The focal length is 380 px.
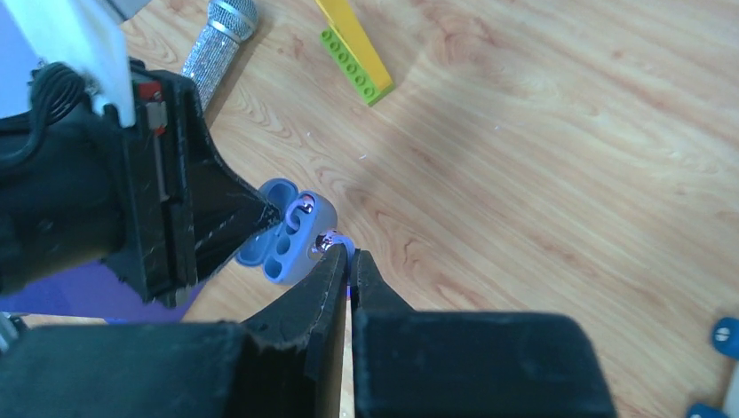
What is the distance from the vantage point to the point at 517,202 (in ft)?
1.08

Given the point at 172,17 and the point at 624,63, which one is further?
the point at 172,17

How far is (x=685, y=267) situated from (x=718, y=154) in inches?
3.58

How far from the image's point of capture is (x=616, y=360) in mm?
296

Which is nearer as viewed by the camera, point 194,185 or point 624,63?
point 194,185

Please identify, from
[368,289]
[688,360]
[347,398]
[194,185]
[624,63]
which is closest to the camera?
[347,398]

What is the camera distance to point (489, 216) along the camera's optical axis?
0.33 meters

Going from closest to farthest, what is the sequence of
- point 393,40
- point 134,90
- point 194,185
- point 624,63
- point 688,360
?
point 134,90 < point 194,185 < point 688,360 < point 624,63 < point 393,40

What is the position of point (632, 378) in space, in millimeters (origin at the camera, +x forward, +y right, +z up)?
(291, 202, -130)

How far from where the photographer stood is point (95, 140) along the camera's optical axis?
0.14 meters

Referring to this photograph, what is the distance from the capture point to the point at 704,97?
300mm

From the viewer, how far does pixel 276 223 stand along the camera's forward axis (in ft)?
0.80

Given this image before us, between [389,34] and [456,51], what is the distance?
70 millimetres

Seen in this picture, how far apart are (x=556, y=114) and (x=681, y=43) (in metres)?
0.11

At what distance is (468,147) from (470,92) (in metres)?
0.05

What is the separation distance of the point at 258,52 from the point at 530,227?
335mm

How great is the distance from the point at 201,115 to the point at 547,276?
0.29m

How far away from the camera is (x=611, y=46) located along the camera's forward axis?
32.3cm

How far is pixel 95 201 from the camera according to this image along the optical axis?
0.13 meters

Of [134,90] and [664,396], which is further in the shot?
[664,396]

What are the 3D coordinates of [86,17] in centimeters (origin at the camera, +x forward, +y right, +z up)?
(11.5, -8.7, 5.9)

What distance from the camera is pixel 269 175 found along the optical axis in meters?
0.40

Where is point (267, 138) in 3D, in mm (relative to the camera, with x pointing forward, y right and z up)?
(402, -107, 74)
